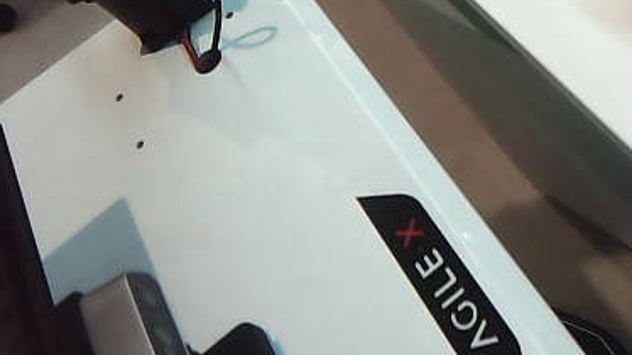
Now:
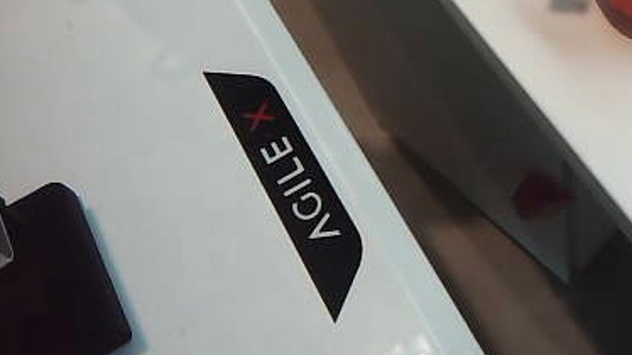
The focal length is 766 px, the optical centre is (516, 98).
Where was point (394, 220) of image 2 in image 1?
[548, 320]
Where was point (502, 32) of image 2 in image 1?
[624, 115]
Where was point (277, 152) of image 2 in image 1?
[430, 265]
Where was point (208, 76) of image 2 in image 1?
[361, 201]
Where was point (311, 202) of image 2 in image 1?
[467, 311]
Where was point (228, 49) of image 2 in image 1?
[373, 173]
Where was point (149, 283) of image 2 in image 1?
out of view
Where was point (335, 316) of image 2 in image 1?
out of view
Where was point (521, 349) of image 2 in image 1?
out of view
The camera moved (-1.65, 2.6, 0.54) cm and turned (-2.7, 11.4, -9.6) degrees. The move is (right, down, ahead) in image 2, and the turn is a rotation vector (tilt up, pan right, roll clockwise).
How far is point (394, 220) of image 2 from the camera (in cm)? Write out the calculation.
Same point in image 1: (548, 320)
Lens distortion: small
Corrected for the turn = (548, 320) rotated by (2.7, -11.4, 9.6) degrees = (361, 274)
Disparity in y = 274 - 220 = 54 px
Pixels from centre = 274 - 98 = 176 px
Depth = (focal length * move down - pixels from centre * move ahead) / disparity = (766 * 2.6 - 176 * 0.54) / 54 = (1991.6 - 95.04) / 54 = 1896.56 / 54 = 35.1 cm
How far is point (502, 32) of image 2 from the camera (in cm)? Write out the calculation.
Same point in image 1: (624, 115)
Lens distortion: small
Corrected for the turn = (624, 115) rotated by (2.7, -11.4, 9.6) degrees = (470, 84)
Disparity in y = 84 - 32 = 52 px
Pixels from centre = 84 - 98 = -14 px
Depth = (focal length * move down - pixels from centre * move ahead) / disparity = (766 * 2.6 - (-14) * 0.54) / 52 = (1991.6 - (-7.56)) / 52 = 1999.16 / 52 = 38.4 cm
